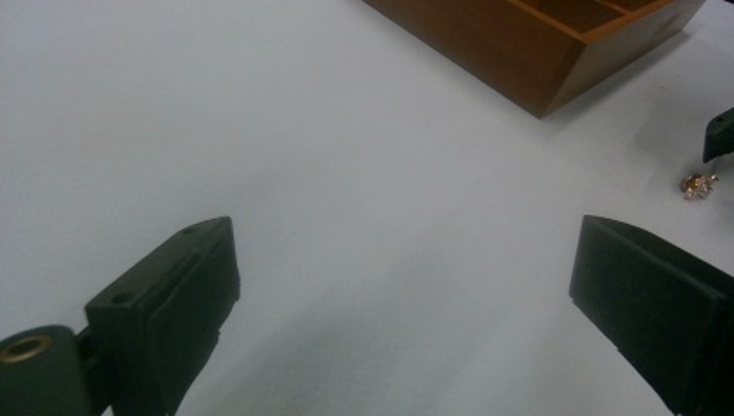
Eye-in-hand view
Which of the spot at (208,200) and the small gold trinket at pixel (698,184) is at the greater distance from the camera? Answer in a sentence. Between the spot at (208,200) and the small gold trinket at pixel (698,184), the more distant from the lens is the small gold trinket at pixel (698,184).
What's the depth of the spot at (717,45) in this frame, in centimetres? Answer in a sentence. From the lens, the spot at (717,45) is about 34.8 cm away.
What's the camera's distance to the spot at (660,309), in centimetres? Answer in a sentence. The range from the camera to the spot at (660,309) is 6.3 cm.
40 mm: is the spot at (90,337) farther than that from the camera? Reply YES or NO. YES.
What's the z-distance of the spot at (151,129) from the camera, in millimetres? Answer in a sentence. Measured from the camera, the spot at (151,129) is 185 mm away.
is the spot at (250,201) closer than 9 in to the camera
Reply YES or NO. YES.
